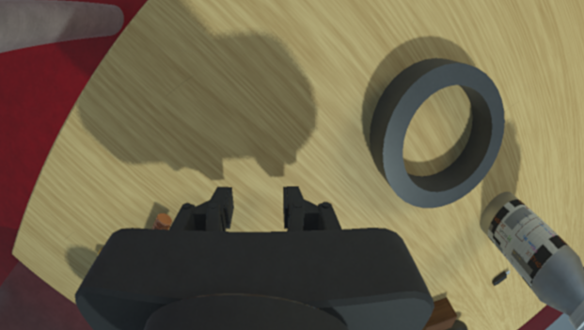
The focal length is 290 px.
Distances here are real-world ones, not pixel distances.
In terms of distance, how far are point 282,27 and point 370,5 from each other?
5.6 cm

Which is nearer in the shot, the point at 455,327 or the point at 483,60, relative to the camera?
the point at 483,60

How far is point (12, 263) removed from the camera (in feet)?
3.199

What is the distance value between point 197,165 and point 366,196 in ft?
0.405

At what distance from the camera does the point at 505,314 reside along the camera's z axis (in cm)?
37.0

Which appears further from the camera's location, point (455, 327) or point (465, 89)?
point (455, 327)

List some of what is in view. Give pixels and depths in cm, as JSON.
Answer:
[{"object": "block", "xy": [439, 318], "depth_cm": 27.1}, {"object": "plug", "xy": [500, 277], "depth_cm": 29.1}, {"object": "bottle", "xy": [540, 258], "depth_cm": 16.2}]

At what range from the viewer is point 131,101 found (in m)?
0.160

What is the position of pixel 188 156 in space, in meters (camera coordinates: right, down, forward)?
(-0.068, -0.005, 0.181)

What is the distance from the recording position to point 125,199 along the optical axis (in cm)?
19.1

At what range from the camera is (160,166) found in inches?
7.17

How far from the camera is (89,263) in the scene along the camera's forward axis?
21.7 centimetres

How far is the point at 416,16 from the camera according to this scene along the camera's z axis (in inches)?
6.12

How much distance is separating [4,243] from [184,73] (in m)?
1.668

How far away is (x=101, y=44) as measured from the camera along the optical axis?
645 mm

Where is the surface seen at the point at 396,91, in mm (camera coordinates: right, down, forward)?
(63, -44, 162)

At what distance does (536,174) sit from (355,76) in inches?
9.31
